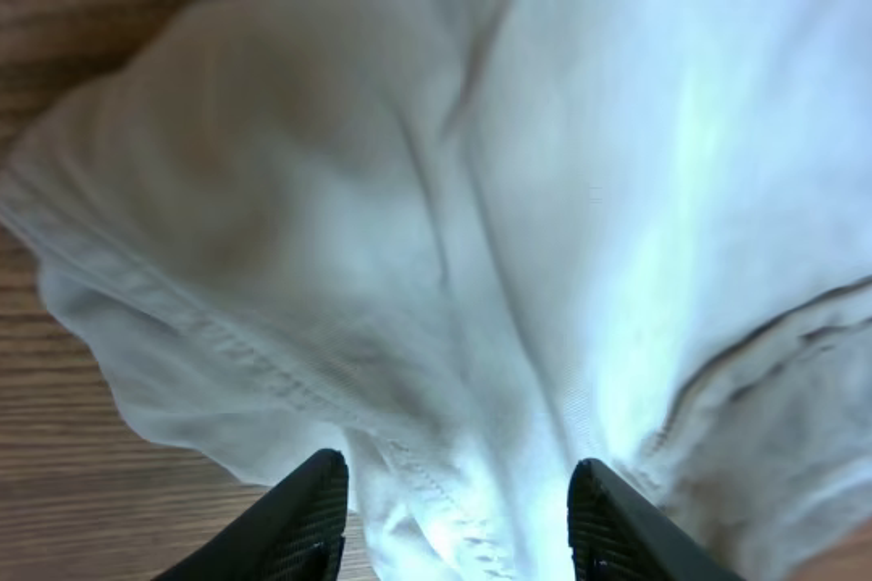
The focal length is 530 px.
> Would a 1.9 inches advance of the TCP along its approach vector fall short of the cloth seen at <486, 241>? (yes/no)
yes
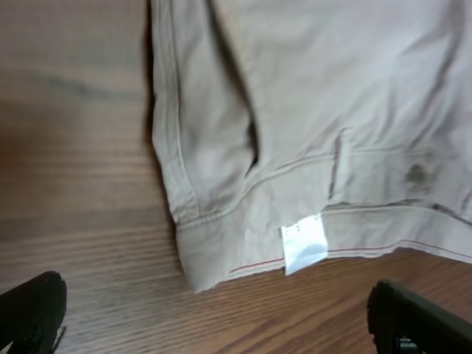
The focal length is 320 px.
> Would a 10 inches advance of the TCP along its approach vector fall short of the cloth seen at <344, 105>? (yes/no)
no
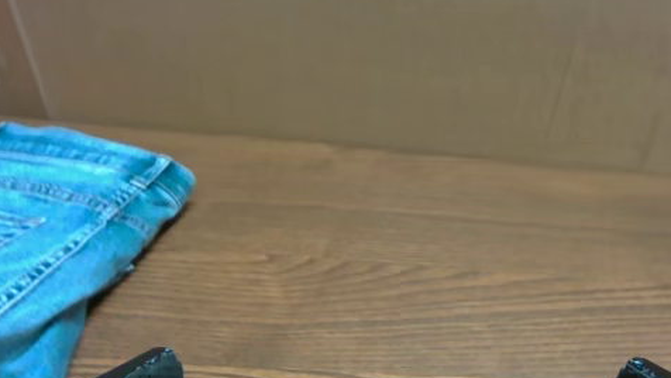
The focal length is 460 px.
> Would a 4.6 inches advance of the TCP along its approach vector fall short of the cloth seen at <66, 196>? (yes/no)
yes
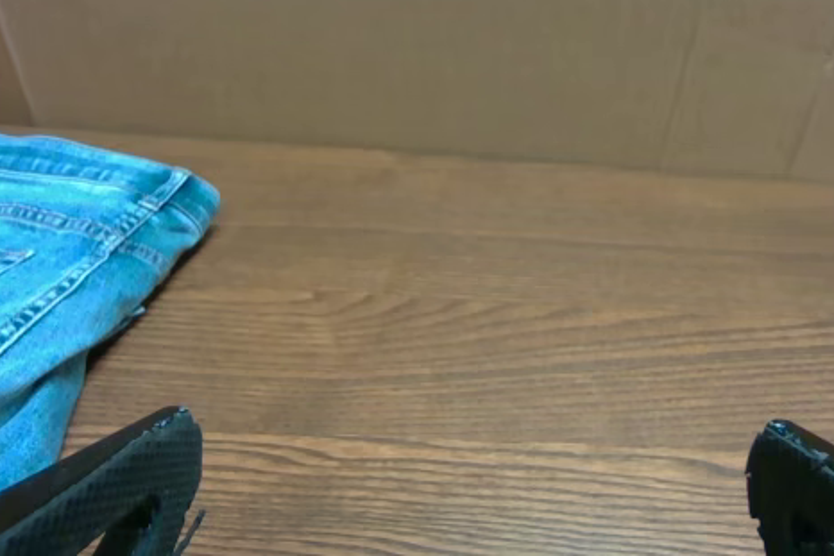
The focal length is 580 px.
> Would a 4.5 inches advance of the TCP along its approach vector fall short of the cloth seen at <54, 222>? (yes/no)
yes
